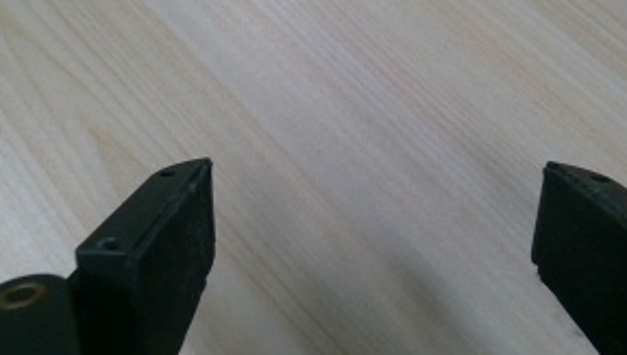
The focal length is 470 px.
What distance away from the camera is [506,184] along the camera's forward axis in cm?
14.3

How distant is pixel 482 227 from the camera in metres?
0.14

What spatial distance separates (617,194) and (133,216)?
0.08 m

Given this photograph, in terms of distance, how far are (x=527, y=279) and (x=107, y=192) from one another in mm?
123

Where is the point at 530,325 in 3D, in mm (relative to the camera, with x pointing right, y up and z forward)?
(60, -41, 131)

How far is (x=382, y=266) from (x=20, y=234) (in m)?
0.10

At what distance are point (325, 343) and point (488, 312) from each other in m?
0.05

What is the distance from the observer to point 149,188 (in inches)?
3.27

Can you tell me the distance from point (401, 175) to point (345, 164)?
0.057ft

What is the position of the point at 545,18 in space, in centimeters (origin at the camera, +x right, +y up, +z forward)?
(8.2, 5.6, 16.1)

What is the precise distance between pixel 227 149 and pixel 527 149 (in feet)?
0.31

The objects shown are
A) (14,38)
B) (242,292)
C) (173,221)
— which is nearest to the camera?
(173,221)

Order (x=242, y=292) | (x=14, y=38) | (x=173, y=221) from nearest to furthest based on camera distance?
(x=173, y=221)
(x=242, y=292)
(x=14, y=38)

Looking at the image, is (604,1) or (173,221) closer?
(173,221)

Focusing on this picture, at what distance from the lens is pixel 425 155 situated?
144mm

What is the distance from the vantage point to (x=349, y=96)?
5.89 inches

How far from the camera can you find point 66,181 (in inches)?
5.46

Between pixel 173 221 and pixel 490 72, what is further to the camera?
pixel 490 72

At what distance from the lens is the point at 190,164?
0.305 ft

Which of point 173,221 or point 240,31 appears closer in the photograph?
point 173,221

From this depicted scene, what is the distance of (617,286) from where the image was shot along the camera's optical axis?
0.07 metres

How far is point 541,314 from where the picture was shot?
5.18 inches

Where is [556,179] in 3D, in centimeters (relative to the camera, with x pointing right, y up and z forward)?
(4.3, 0.0, 8.3)
